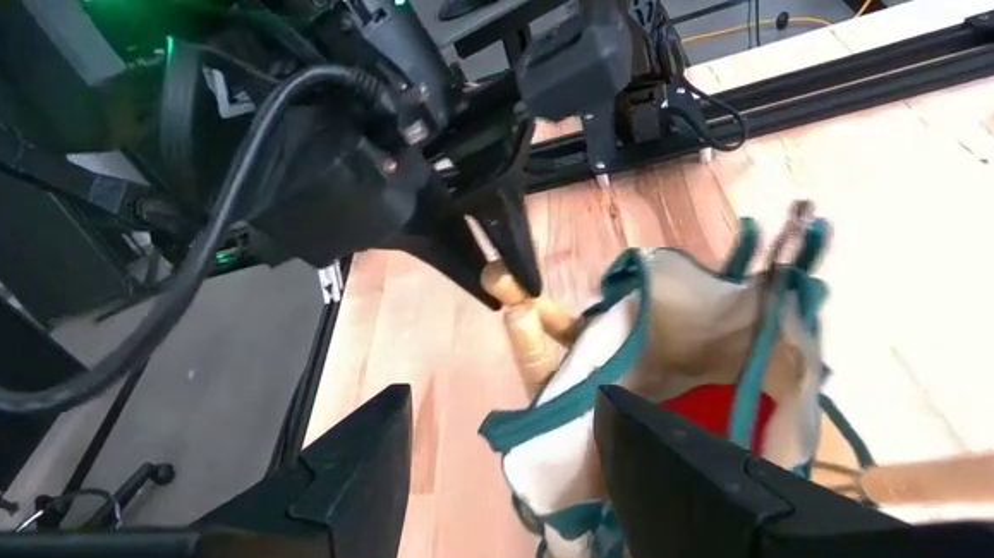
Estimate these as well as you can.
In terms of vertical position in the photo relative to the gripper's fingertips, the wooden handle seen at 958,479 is further down.
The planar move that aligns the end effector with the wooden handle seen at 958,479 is 277 millimetres right and 148 millimetres down.
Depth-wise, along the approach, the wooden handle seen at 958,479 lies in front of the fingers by 167 millimetres.
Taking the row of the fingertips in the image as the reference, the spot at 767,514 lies below it.
